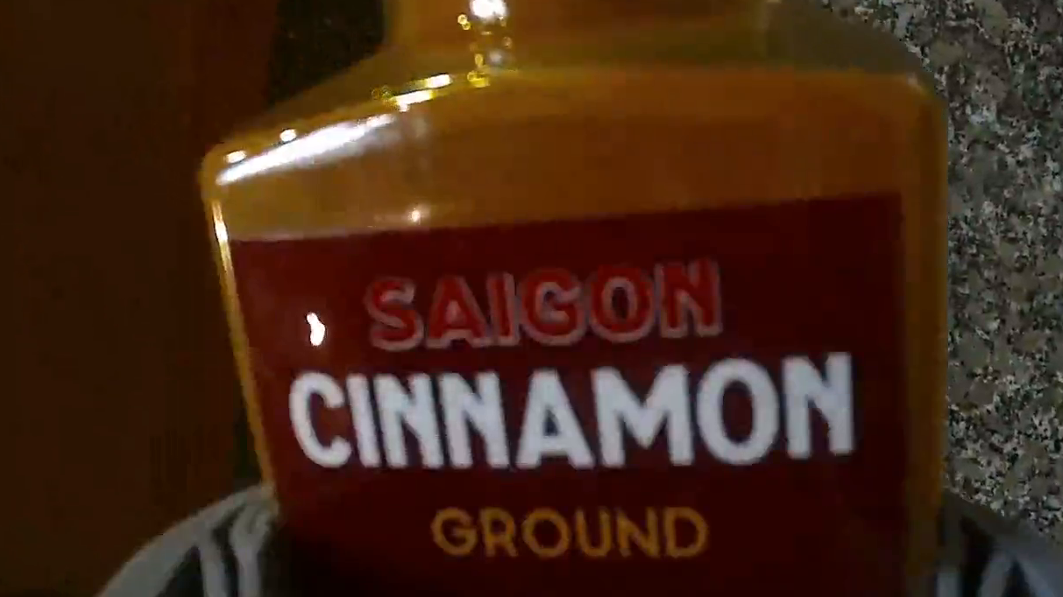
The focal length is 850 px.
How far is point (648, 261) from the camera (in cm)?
7.8
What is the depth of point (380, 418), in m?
0.09
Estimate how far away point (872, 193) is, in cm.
7.7
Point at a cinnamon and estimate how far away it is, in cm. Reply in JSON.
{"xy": [581, 235], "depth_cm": 7.9}
